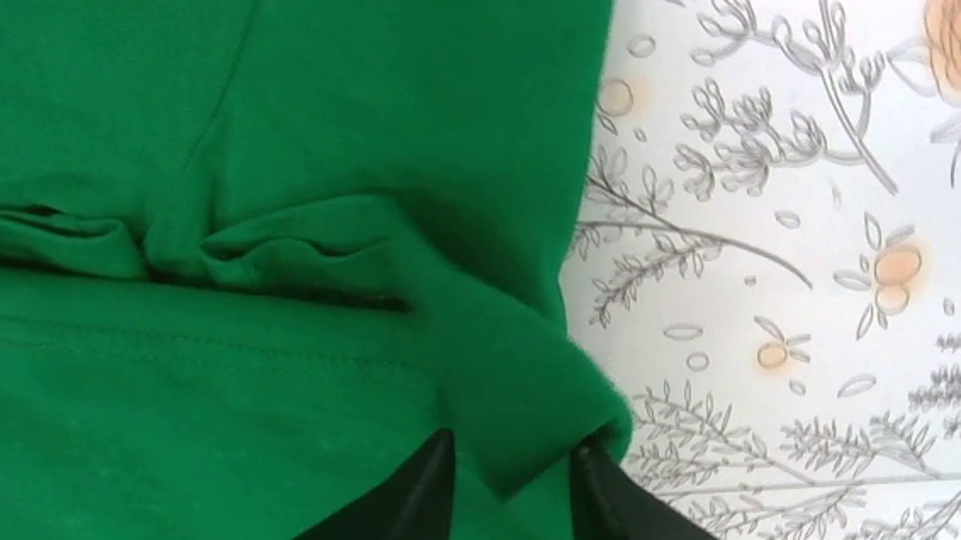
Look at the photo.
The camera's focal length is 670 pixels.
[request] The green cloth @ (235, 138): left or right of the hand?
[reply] Easy: left.
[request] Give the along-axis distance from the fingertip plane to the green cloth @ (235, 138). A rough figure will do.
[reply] About 7 cm, forward only.
